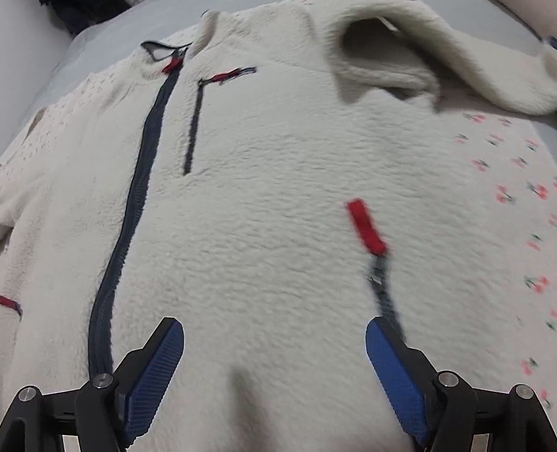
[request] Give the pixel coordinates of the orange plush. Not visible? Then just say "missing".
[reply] missing
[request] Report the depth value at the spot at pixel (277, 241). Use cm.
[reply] ~18.1 cm
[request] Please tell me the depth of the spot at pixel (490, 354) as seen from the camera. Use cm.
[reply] ~12.0 cm
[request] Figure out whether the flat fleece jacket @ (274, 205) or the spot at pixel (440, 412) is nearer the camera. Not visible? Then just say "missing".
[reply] the spot at pixel (440, 412)
